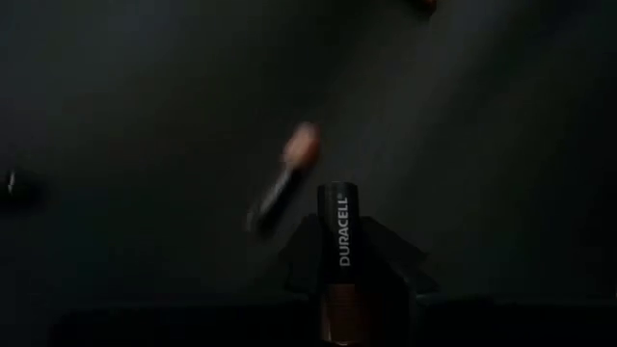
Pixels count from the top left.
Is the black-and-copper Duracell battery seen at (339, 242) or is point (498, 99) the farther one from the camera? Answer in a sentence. As for the black-and-copper Duracell battery seen at (339, 242) and point (498, 99), the farther away is point (498, 99).
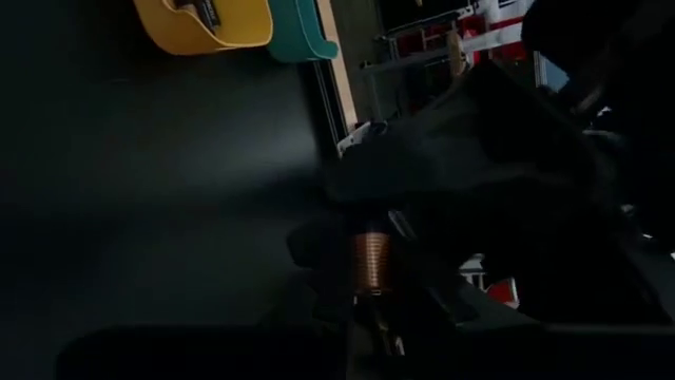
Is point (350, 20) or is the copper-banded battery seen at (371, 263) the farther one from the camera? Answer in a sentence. As for point (350, 20) and the copper-banded battery seen at (371, 263), the farther away is point (350, 20).
